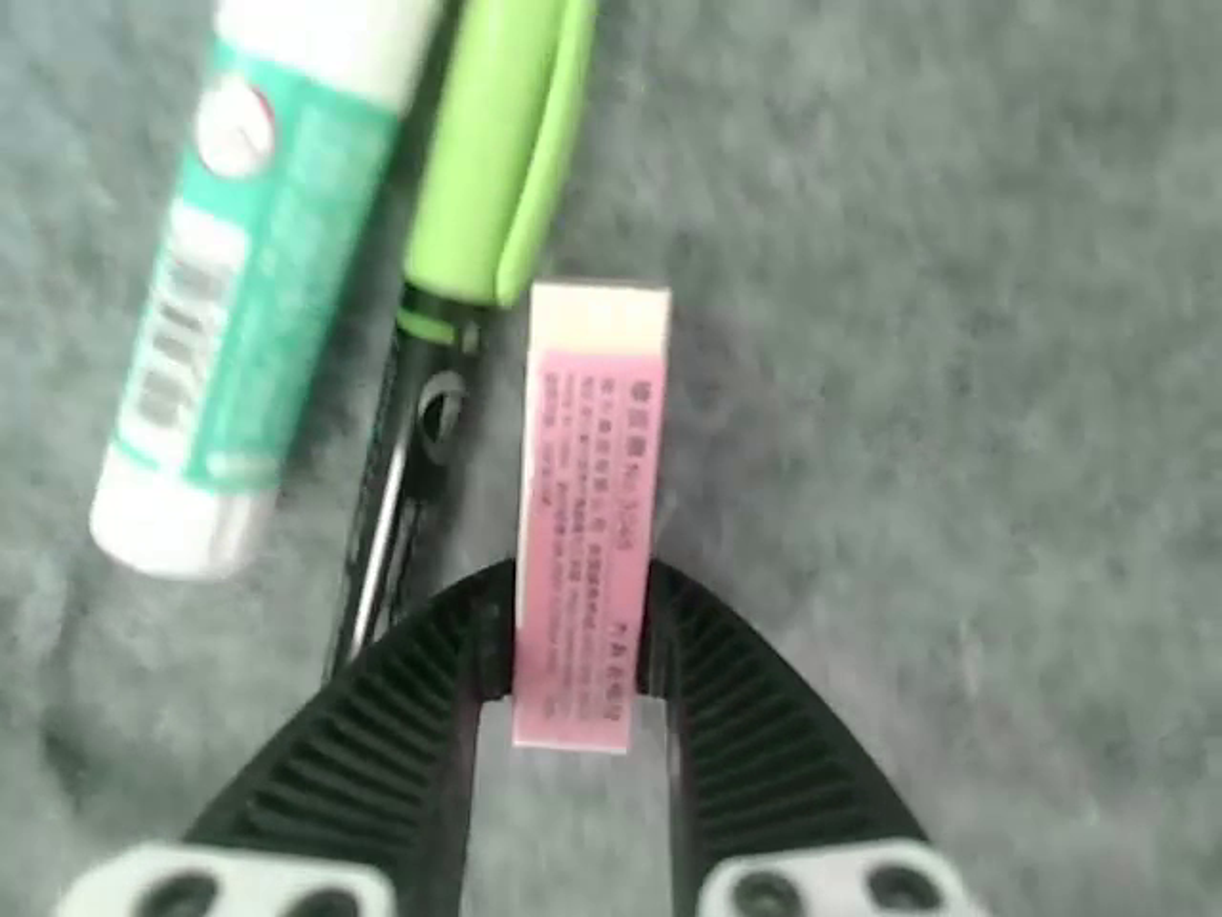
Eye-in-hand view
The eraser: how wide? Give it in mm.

17 mm.

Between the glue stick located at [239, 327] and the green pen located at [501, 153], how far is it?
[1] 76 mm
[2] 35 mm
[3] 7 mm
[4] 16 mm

[2]

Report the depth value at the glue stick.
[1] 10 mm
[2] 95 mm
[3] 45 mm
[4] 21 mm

[2]

